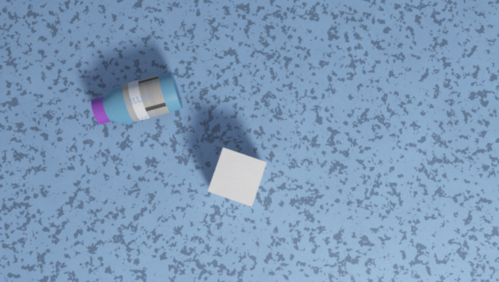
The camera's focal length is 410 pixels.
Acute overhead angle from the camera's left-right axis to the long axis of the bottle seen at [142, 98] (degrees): 16
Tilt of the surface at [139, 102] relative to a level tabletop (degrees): 23
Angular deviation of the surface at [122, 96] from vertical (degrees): 83
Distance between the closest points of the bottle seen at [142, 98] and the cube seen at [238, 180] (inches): 3
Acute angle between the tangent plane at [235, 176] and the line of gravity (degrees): 90
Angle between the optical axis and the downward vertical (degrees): 8
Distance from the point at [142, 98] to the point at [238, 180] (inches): 6
